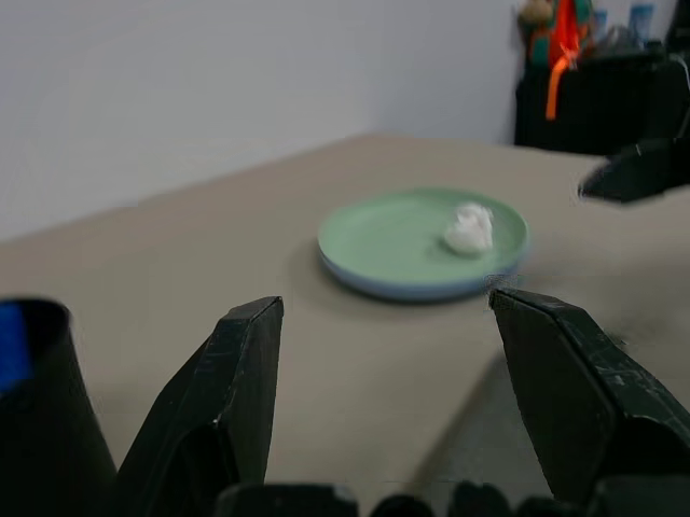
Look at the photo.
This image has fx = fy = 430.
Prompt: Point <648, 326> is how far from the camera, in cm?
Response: 28.4 centimetres.

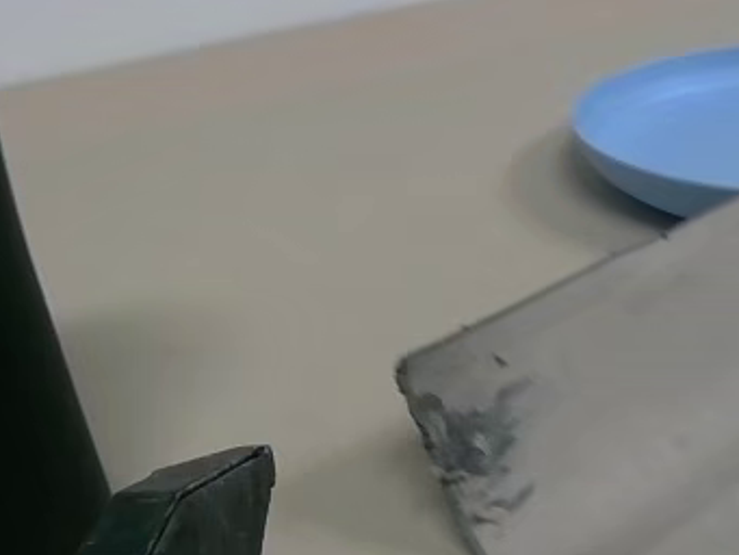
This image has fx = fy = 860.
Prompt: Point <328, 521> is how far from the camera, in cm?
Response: 19.6 centimetres.

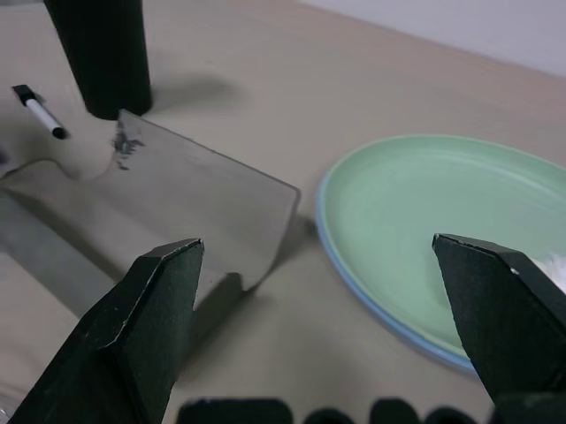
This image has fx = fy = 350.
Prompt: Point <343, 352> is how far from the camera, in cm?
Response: 16.9 centimetres.

